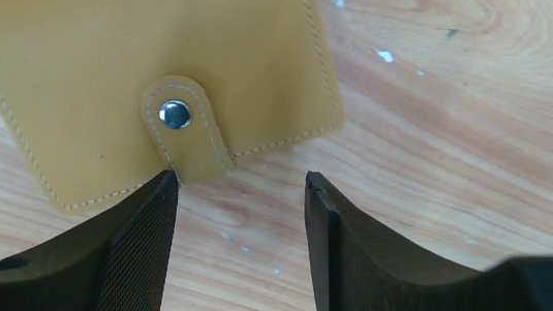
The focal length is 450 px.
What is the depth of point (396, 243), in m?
0.088
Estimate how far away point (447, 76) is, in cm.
16.8
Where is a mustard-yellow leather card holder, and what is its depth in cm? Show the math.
Location: (149, 51)
Opposite edges: (4, 118), (317, 7)
Size in pixels = √((317 − 4)² + (118 − 7)²) = 332 px
True size ≈ 10.6 cm
Distance = focal length × true size ÷ size in pixels = 450 × 10.6 ÷ 332 = 14.4 cm
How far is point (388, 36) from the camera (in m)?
0.161
